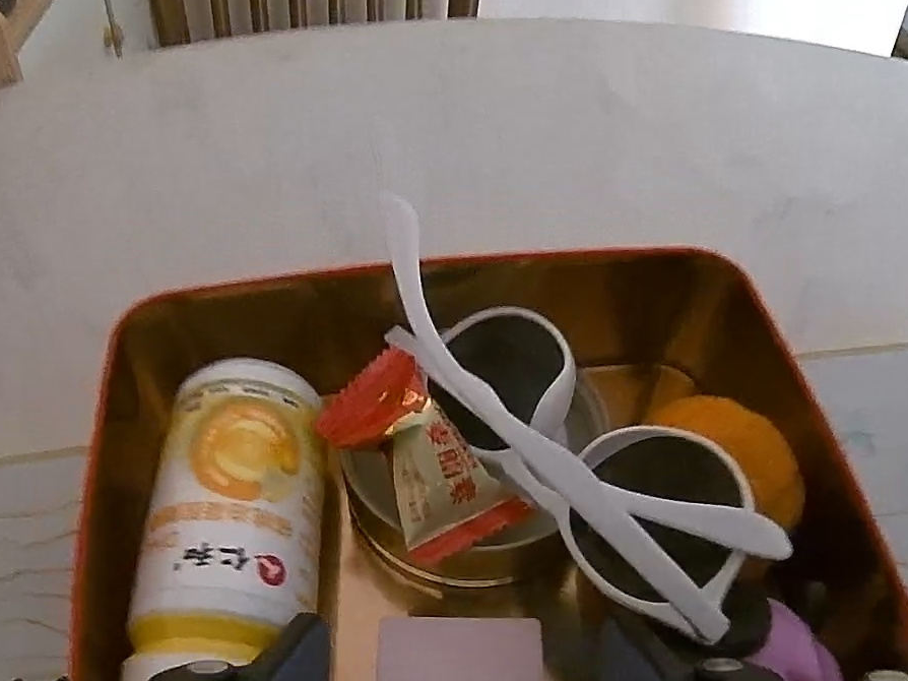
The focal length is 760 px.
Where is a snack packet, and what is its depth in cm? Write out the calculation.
Position in the image: (449, 501)
Edges: (351, 382), (478, 540)
Apparent span = √((478 − 351)² + (540 − 382)²) = 203 px
Real span ≈ 5.2 cm
Distance from the camera = focal length × real span / apparent span = 760 × 5.2 / 203 = 19.5 cm
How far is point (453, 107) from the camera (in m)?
0.37
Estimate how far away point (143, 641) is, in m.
0.15
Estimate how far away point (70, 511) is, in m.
0.22
